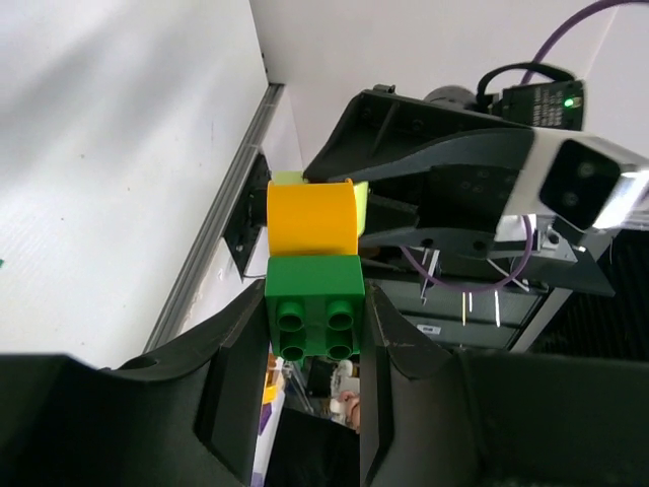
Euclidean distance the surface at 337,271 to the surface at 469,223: 14.0cm.
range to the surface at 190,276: 51.3cm.
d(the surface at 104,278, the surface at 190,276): 15.1cm.
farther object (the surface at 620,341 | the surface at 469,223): The surface at 620,341.
